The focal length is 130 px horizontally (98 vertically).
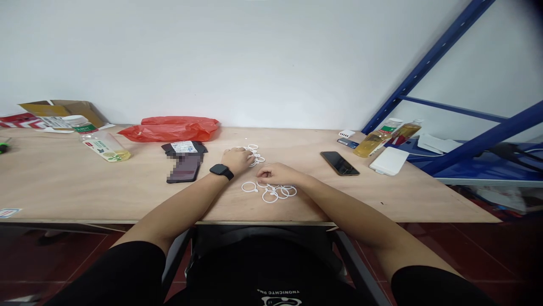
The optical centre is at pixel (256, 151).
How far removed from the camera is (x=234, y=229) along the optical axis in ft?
1.355

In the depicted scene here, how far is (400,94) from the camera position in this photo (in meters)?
0.587

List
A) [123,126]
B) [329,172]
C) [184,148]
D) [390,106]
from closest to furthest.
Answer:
[329,172]
[184,148]
[390,106]
[123,126]

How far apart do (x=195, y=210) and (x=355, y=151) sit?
671 millimetres

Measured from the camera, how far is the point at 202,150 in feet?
1.779

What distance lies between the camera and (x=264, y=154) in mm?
540

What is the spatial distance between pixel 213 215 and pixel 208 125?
48.7cm

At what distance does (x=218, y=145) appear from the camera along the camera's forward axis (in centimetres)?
58.1

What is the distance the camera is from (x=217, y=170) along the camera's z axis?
359 millimetres

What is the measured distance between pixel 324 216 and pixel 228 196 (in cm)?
25.1

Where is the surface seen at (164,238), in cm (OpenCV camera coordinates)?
(-16.5, 20.6, 23.5)

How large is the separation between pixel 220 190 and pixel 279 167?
18.1cm

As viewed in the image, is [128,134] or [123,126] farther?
[123,126]

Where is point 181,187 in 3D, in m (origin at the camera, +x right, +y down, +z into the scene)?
(-0.225, 0.138, 0.389)

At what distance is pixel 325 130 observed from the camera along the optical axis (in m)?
0.751

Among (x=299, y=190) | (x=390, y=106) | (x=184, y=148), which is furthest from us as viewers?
(x=390, y=106)

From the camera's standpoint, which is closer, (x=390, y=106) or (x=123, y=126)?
(x=390, y=106)

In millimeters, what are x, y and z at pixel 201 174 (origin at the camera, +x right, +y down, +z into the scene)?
(-185, 98, 437)

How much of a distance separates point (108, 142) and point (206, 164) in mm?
325

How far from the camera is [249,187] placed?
38.6cm

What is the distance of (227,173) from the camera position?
1.179 ft

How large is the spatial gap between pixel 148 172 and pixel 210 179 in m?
0.271

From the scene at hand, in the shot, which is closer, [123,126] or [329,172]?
[329,172]
